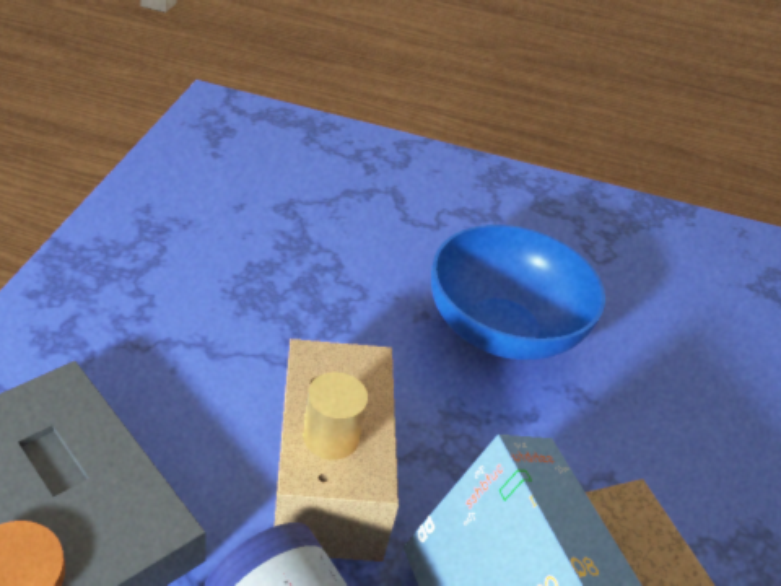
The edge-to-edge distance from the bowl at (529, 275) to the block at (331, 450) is 0.068 meters.
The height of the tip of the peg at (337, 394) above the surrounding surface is 0.035 meters.
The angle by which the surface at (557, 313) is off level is 36 degrees.
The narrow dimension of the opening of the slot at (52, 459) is 0.021 meters.
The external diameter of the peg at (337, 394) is 0.031 meters.
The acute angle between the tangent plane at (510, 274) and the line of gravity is 50 degrees.
